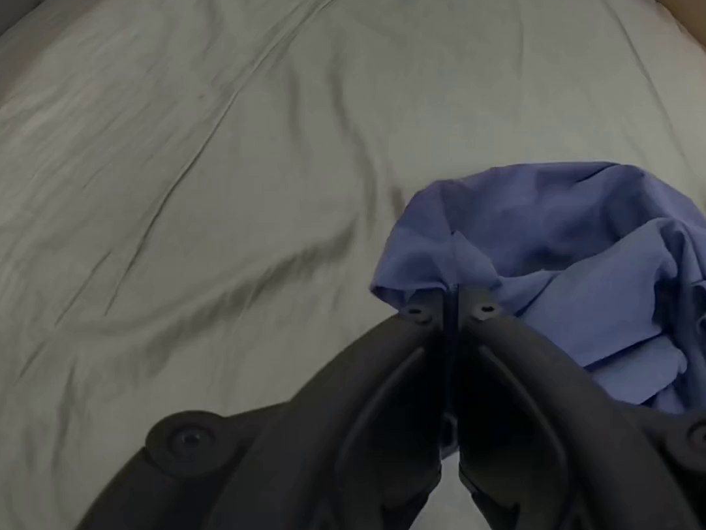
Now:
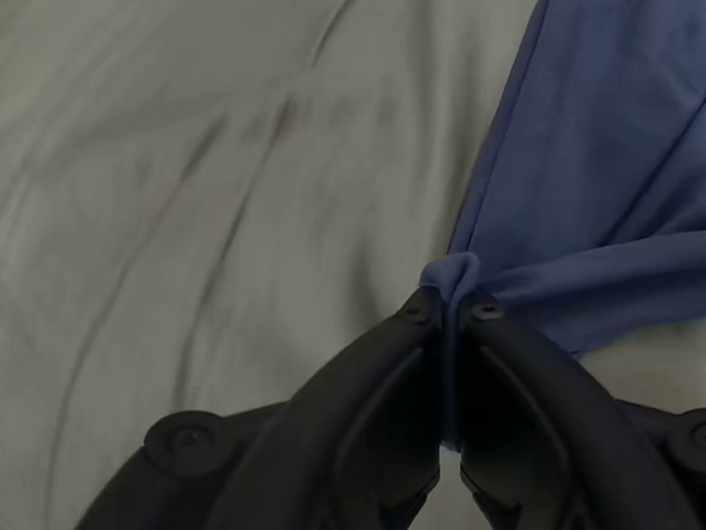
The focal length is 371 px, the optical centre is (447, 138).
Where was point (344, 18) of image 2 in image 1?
[180, 191]
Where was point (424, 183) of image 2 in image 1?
[205, 294]
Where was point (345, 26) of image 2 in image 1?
[180, 196]
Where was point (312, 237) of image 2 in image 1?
[147, 319]
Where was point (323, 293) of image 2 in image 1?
[149, 348]
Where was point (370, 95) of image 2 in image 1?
[186, 242]
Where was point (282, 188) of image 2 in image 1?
[136, 292]
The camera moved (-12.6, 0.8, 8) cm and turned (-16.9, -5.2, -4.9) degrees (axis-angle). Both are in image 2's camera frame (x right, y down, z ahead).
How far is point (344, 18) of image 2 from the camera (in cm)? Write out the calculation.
In image 1: (180, 191)
Lens distortion: too large to triangulate
Estimated depth ≈ 16.1 cm
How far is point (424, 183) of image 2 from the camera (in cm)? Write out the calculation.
In image 1: (205, 294)
Lens distortion: too large to triangulate
Estimated depth ≈ 13.2 cm
